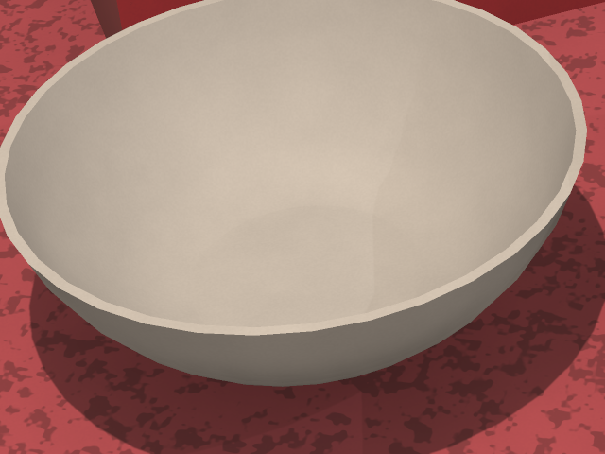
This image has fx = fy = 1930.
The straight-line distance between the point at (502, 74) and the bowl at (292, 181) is 8 centimetres.
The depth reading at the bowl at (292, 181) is 60 centimetres.
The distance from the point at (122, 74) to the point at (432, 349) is 13 centimetres.
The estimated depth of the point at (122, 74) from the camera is 59 centimetres.
